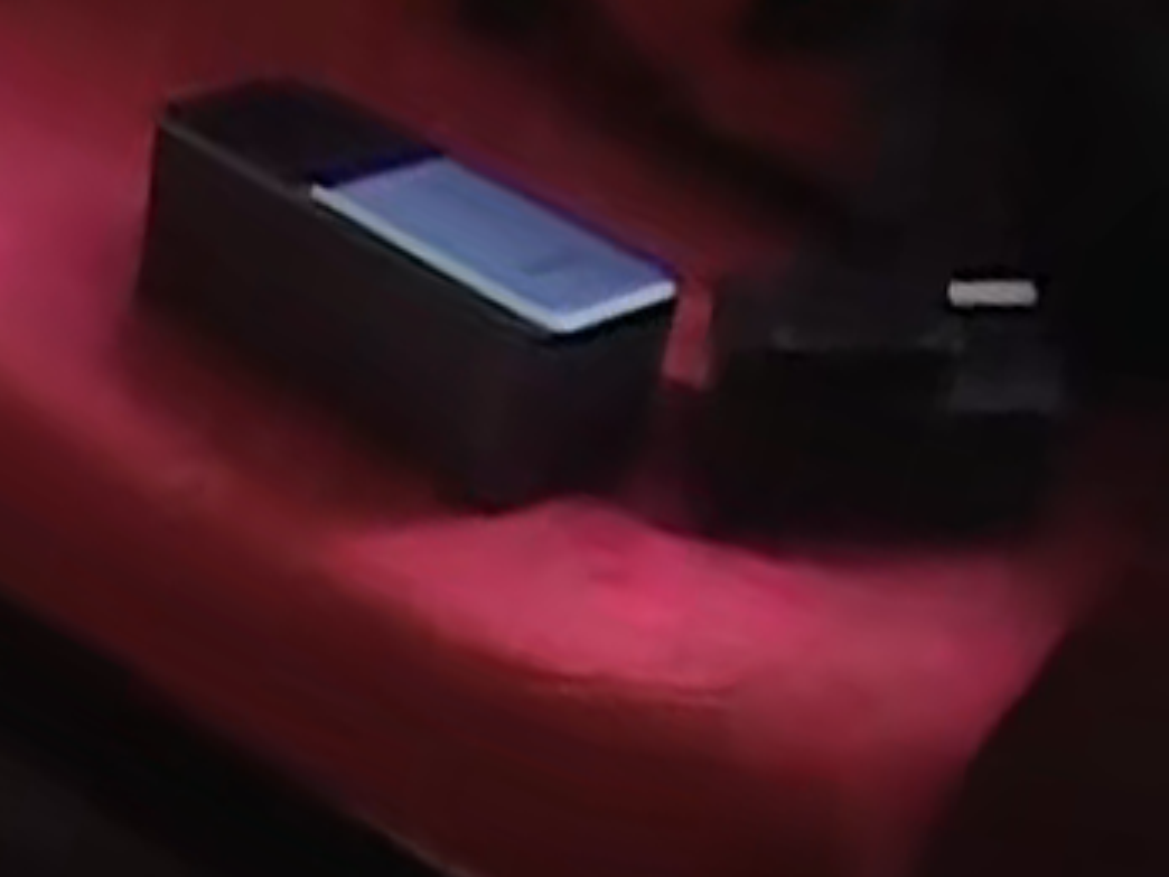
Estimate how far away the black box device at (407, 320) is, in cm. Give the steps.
Endpoints: (152, 160), (645, 422)
Actual size ≈ 12.5 cm
Size in pixels = √((645 - 152)² + (422 - 160)²) = 558 px
Focal length ≈ 2550 px
Distance from the camera = focal length × actual size / size in pixels = 2550 × 12.5 / 558 = 57.1 cm
